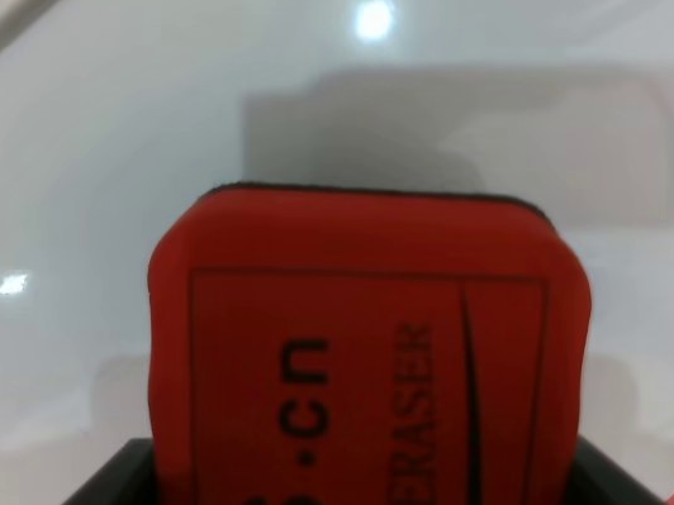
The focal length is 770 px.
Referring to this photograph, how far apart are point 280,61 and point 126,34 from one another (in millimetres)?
29

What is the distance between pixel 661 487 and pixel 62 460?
12.6cm

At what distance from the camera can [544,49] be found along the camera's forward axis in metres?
0.14

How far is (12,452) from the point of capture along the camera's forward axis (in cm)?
16.4

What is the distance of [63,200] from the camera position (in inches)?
6.02

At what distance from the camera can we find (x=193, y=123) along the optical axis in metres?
0.15

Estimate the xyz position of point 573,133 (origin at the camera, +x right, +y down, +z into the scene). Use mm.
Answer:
(45, -22, 148)

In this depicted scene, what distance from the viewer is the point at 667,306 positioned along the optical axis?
0.506ft

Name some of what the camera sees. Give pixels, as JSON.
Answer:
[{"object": "eraser", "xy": [368, 398]}]

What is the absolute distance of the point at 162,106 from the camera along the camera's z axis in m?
0.15

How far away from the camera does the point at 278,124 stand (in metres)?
0.15

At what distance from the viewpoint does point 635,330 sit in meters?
0.15

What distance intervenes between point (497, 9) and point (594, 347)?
6.9cm

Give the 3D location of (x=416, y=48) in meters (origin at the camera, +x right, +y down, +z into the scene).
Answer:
(0.015, -0.038, 0.144)

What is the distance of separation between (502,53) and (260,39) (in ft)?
0.15
